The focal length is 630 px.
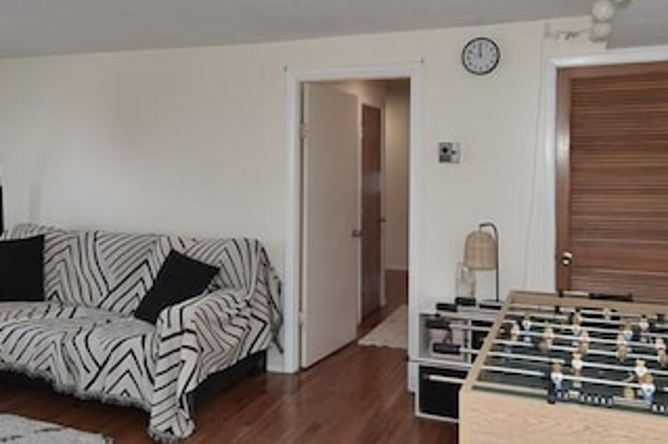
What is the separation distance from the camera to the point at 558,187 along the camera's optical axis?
3.66 meters

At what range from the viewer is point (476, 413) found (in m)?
1.52

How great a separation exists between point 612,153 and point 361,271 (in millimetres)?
2740

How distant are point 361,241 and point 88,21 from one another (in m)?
2.81

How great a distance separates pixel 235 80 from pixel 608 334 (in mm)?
3083

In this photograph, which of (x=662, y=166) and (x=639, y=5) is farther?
(x=662, y=166)

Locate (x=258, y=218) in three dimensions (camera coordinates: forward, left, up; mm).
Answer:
(4451, 531, 19)

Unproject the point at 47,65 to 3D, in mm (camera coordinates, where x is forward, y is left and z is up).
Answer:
(5080, 2290, 1241)

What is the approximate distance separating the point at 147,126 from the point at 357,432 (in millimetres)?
2766

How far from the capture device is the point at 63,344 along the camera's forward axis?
358cm

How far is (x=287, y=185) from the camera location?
434 centimetres

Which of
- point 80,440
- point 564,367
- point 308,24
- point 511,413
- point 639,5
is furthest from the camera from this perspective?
point 308,24

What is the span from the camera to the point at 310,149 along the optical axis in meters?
4.47

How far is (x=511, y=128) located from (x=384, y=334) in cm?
244

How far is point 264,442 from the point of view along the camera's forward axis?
324cm

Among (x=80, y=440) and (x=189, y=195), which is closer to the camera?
(x=80, y=440)

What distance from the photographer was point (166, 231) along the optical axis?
4757mm

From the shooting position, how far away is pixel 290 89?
14.1ft

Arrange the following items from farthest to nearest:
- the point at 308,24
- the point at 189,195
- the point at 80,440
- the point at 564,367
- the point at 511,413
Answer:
the point at 189,195 > the point at 308,24 > the point at 80,440 > the point at 564,367 > the point at 511,413

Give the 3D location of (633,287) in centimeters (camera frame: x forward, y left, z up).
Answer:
(353, -169, -37)

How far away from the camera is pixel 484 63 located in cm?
379

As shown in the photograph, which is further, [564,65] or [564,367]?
[564,65]

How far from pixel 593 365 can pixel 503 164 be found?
2.07 m
